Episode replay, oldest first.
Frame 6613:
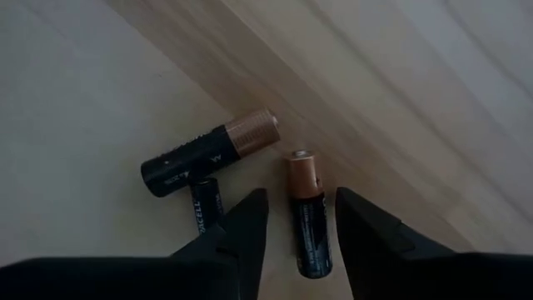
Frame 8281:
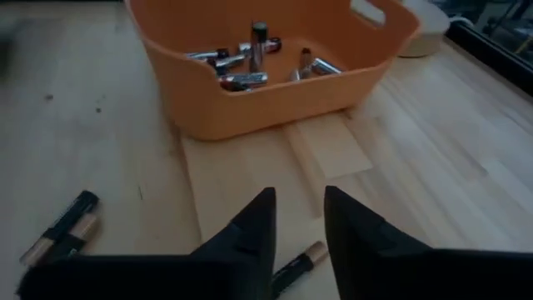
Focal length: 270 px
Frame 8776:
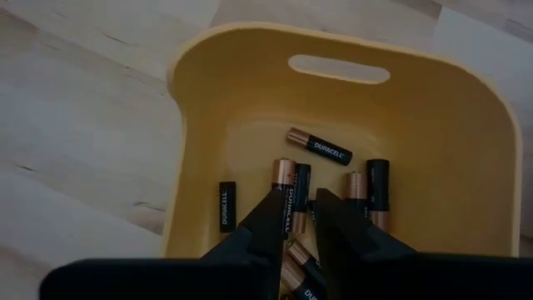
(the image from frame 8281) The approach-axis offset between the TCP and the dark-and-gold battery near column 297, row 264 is 2 cm.
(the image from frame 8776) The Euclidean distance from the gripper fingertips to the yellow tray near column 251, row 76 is 7 cm.
